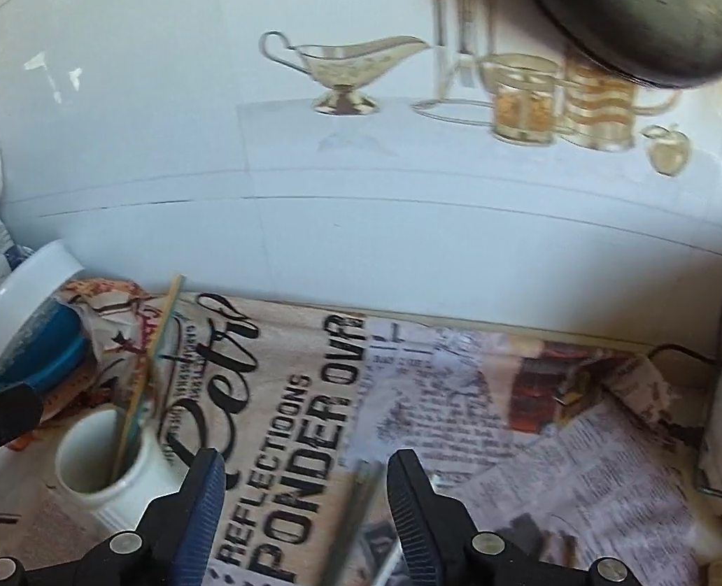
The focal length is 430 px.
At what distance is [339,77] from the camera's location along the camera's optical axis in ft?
1.041

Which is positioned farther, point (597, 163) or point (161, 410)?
point (161, 410)

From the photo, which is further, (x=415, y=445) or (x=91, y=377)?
(x=91, y=377)

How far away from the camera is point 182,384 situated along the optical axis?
43.1cm

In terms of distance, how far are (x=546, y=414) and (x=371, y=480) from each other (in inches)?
7.34

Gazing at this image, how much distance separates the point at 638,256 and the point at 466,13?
0.848 feet

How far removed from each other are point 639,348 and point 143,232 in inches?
21.90

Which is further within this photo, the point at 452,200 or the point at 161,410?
the point at 161,410

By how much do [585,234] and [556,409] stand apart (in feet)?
0.565

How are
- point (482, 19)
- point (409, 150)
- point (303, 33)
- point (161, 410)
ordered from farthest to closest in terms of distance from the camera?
point (161, 410), point (409, 150), point (303, 33), point (482, 19)

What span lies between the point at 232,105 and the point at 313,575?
392 millimetres

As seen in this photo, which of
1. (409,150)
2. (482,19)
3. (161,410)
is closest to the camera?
(482,19)

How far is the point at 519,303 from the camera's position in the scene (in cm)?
41.1

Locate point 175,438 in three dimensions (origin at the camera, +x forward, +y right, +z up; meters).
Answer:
(0.375, -0.179, -0.139)

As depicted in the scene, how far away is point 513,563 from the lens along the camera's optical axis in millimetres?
67

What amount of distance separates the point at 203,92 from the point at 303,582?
414 millimetres

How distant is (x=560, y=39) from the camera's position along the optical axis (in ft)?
0.860

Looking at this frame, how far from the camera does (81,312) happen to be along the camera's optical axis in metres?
0.402

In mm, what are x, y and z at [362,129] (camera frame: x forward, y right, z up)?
(342, 4, 136)

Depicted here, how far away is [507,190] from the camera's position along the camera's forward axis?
0.348 meters

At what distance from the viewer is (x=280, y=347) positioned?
47.0cm

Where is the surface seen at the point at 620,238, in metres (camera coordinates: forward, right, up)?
(0.346, 0.241, 0.058)

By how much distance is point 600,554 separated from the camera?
26.8cm
